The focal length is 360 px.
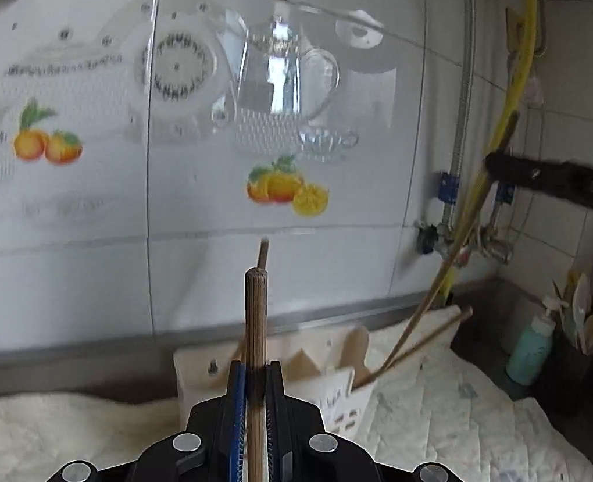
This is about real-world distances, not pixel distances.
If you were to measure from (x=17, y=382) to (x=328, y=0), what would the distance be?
52.5 centimetres

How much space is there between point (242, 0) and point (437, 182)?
0.353 meters

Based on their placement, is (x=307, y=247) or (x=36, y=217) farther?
(x=307, y=247)

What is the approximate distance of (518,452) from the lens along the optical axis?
13.79 inches

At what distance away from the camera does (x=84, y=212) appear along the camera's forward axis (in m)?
0.284

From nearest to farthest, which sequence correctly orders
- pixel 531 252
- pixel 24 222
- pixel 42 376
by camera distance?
pixel 24 222
pixel 42 376
pixel 531 252

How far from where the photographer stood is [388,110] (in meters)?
0.410

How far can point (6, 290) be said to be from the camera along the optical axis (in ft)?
0.853

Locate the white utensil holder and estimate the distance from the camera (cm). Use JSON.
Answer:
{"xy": [330, 388], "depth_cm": 29.1}

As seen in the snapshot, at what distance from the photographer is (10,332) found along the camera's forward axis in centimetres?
27.0

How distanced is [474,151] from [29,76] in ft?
1.910

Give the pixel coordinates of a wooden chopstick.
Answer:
[256, 313]

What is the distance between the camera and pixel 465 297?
1.923ft

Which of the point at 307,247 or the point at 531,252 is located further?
the point at 531,252

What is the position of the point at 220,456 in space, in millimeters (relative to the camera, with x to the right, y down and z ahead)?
(-17, 50, 71)

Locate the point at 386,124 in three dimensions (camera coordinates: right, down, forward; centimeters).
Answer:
(11.1, -14.3, 41.5)

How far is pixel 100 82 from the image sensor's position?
25.6 centimetres

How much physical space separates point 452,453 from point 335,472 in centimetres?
40.6

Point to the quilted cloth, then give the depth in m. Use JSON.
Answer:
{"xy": [487, 457], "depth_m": 0.347}

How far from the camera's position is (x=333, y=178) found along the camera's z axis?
402 mm
